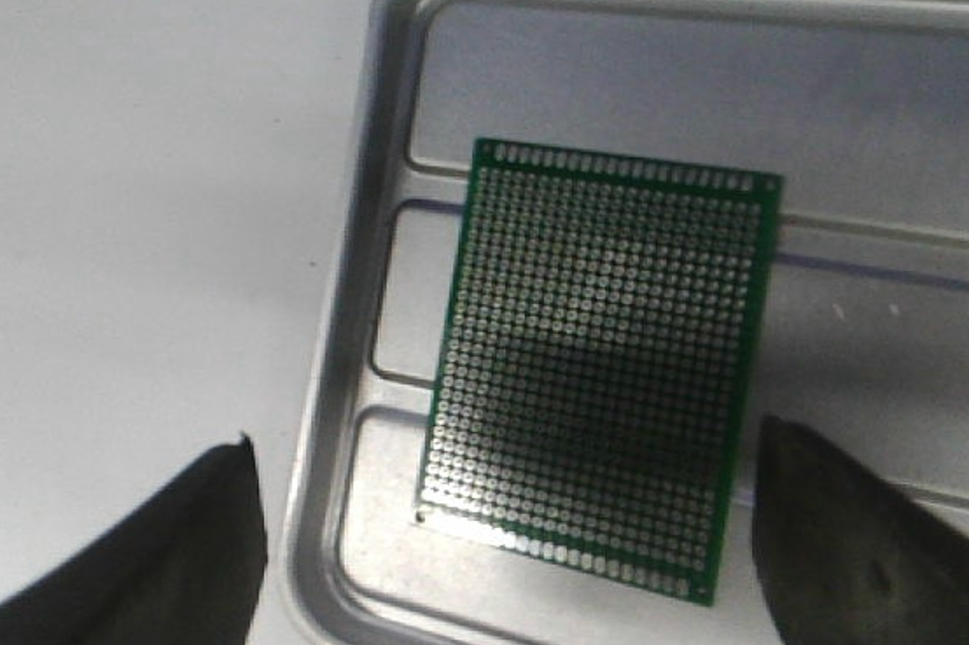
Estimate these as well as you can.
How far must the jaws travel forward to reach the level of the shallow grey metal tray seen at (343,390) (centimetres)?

6.3 centimetres in the pointing direction.

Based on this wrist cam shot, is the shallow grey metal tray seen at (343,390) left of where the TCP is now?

Yes.

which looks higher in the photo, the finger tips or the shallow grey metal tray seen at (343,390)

The shallow grey metal tray seen at (343,390) is higher in the photo.

